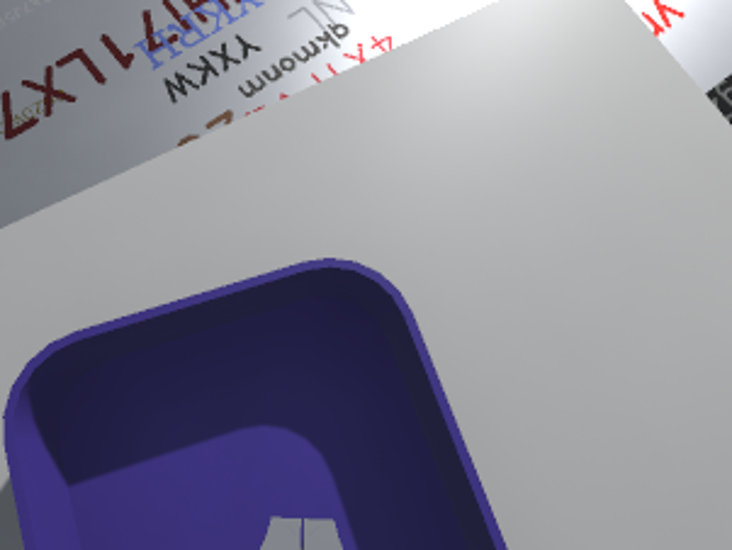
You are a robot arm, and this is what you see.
Operator: Between the point at [429, 405] and the tray at [249, 439], how far is it?
A) 6.7 cm B) 1.9 cm C) 3.5 cm
Robot: A
Operator: What's the z-distance of the point at [689, 125] from the camera?
A) 44.4 cm B) 26.0 cm
Robot: B
Operator: Looking at this photo, would you say the point at [451, 200] is nearer to the camera than the tray at [249, 439]?
A) No B) Yes
Robot: A
Operator: distance between the point at [679, 23] and the point at [609, 268]?
A) 8.5 cm B) 5.2 cm C) 3.1 cm D) 14.1 cm
Robot: D
Operator: Check: the point at [509, 526] nearer than 30 cm to camera?
A) No B) Yes
Robot: B
Operator: distance between the point at [628, 317] and the point at [451, 200]?
A) 8.7 cm B) 3.3 cm C) 5.4 cm
Robot: A
Operator: Camera distance of the point at [628, 317]?
A) 21.9 cm B) 44.9 cm
Robot: A
Operator: Camera-to-point at [429, 405] range?
A) 66.0 cm B) 17.0 cm C) 42.0 cm D) 26.7 cm
Robot: B
